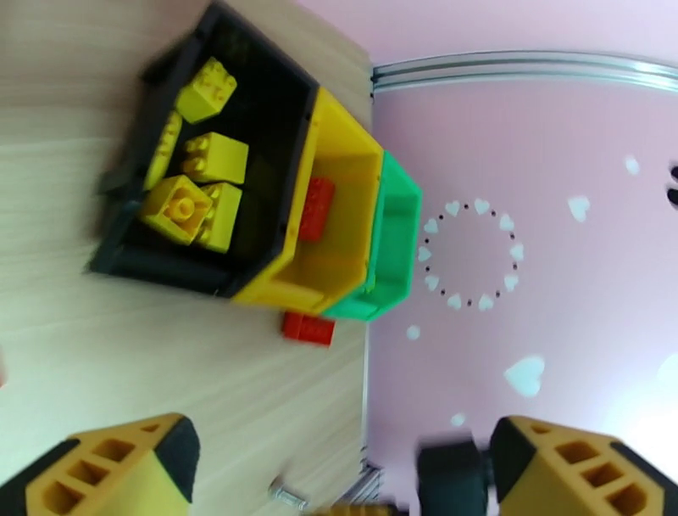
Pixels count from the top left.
how far past the surface at (454, 499) is the surface at (341, 306), depth-wise
Answer: About 0.251 metres further away.
Find which of the black bin seen at (169, 266) and the yellow legos seen at (217, 157) lies farther from the camera.
Answer: The yellow legos is farther.
How far back from the lens is the surface at (556, 236)?
Answer: It's roughly 0.444 metres from the lens.
How far is the surface at (288, 113) from me, looking through this camera?
Answer: It's 0.261 metres away.
does the camera sit more than 0.13 metres from the surface at (292, 182)
Yes or no?
Answer: yes
Order the surface at (94, 93) and the surface at (252, 401) by distance to the camera: which is closest?
Answer: Closer: the surface at (94, 93)
Estimate the real-world distance between the yellow legos seen at (217, 157) and the black bin seen at (169, 266).
Answer: I get 0.088 metres.
